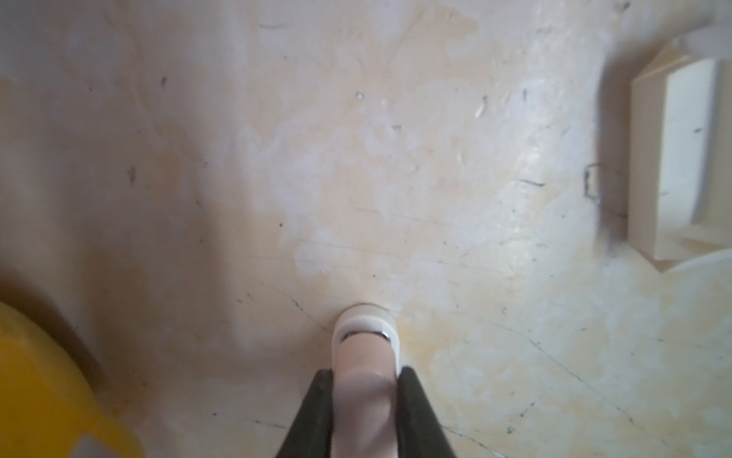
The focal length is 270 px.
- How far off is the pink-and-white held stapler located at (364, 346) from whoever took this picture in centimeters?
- 9.1 centimeters
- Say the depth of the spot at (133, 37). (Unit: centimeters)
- 8.6 centimeters
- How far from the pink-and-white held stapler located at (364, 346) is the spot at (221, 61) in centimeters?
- 9.8 centimeters
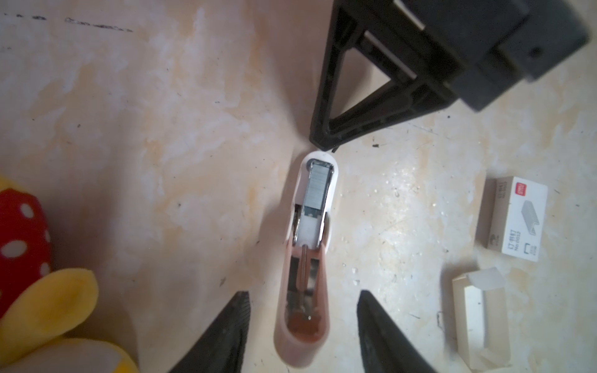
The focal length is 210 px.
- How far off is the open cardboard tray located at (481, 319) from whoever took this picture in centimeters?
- 16.5 centimeters
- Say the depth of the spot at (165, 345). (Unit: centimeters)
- 14.1 centimeters
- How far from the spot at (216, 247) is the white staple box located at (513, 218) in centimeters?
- 21.5 centimeters
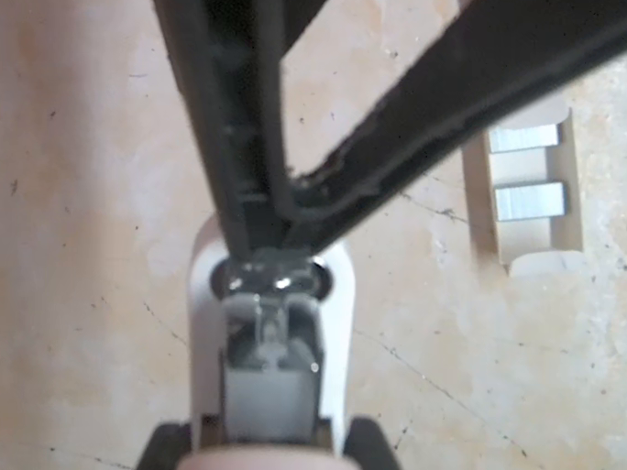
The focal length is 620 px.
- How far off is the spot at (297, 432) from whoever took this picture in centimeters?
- 8.8 centimeters
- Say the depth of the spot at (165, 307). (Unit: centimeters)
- 27.1 centimeters
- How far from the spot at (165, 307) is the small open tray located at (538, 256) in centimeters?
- 15.1 centimeters
